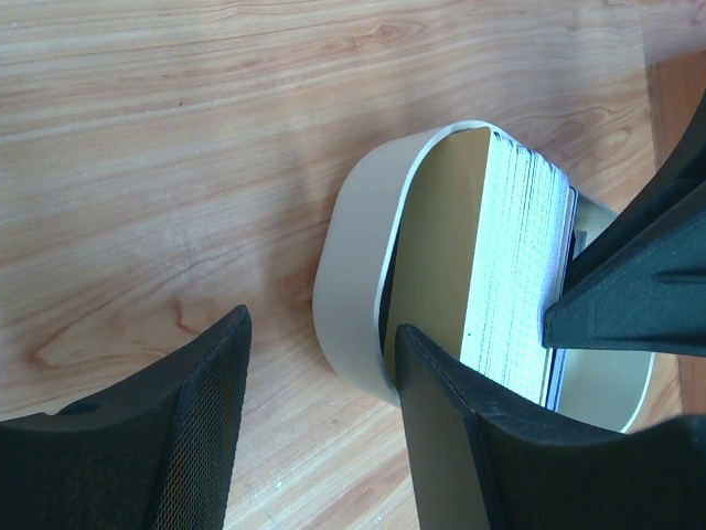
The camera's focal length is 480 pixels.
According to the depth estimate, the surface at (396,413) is 0.21 meters from the camera.
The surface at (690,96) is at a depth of 0.31 meters.
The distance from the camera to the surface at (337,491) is 0.19 meters.
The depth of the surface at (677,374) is 0.38 meters.
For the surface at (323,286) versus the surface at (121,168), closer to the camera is the surface at (121,168).
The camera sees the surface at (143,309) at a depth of 0.14 meters.
